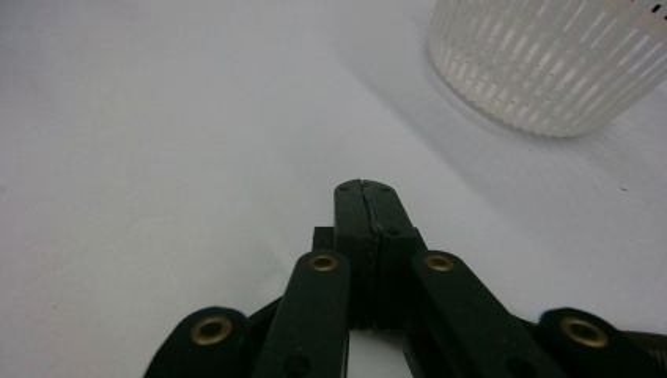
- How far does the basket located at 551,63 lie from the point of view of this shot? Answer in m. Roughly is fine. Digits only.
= 0.16
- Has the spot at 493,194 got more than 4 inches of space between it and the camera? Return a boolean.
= true
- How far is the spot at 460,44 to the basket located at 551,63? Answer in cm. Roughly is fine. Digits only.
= 5
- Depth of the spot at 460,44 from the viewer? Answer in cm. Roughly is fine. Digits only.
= 19
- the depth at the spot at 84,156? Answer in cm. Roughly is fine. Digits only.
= 17
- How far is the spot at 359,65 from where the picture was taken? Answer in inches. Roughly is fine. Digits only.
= 9
